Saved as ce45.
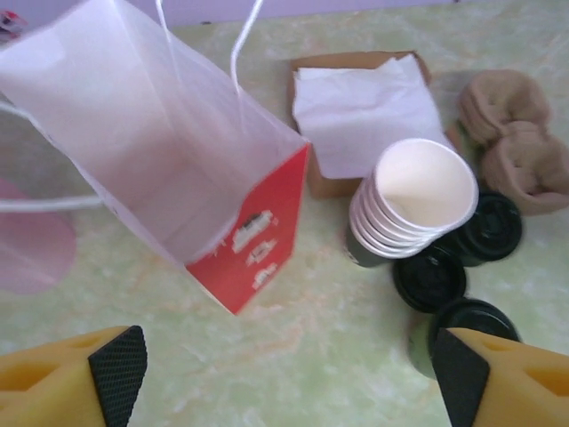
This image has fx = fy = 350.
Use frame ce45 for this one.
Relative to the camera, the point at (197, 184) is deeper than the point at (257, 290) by 7.0 cm.
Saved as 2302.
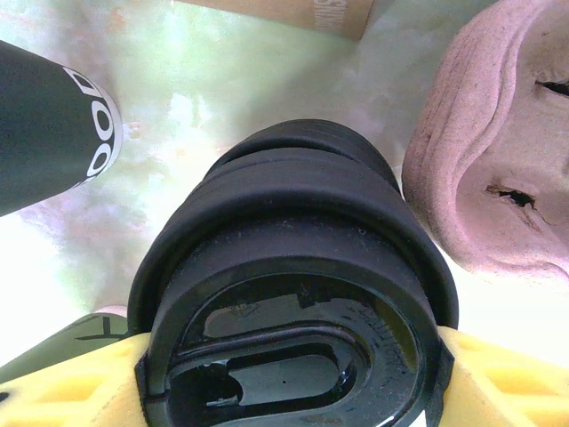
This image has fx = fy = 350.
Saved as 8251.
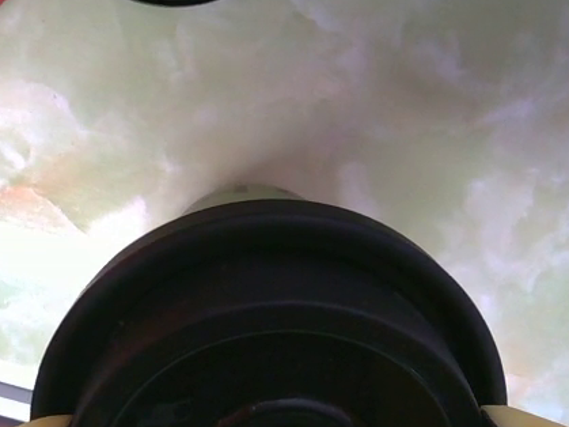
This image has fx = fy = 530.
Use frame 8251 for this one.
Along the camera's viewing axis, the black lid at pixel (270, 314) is 7.5 cm out.
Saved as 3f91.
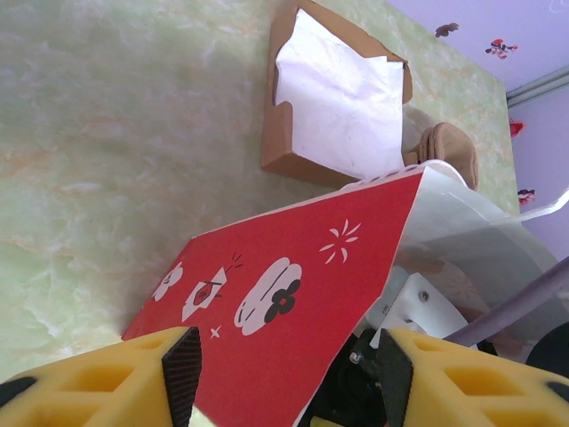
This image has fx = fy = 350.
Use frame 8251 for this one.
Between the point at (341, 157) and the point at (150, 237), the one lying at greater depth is the point at (341, 157).
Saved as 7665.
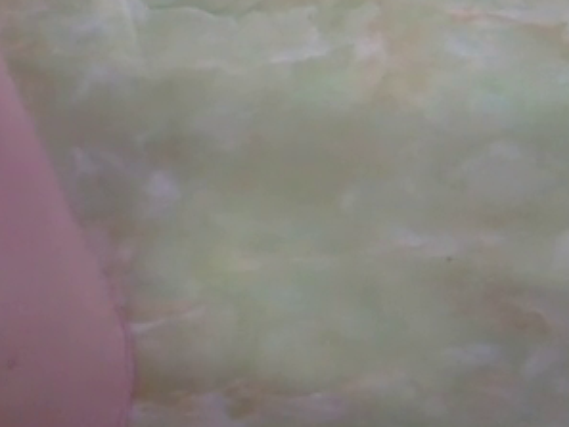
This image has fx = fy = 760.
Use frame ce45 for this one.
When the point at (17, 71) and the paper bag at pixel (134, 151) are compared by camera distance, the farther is the paper bag at pixel (134, 151).
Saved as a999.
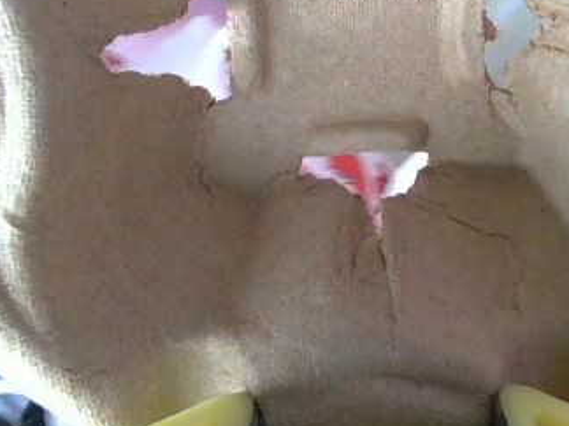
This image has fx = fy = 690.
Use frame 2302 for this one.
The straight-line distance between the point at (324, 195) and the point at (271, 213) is 1.3 cm.
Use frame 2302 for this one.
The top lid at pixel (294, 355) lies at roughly 7.8 cm from the camera.
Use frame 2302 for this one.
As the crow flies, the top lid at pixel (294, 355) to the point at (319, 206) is 3.4 cm.
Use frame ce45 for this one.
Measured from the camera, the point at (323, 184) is 46.2 cm away.
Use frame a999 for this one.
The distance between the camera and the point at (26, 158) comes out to 7.9 cm.
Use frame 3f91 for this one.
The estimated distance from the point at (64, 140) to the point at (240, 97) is 19.1 cm.
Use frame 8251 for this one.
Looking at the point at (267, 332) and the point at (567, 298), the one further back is the point at (567, 298).
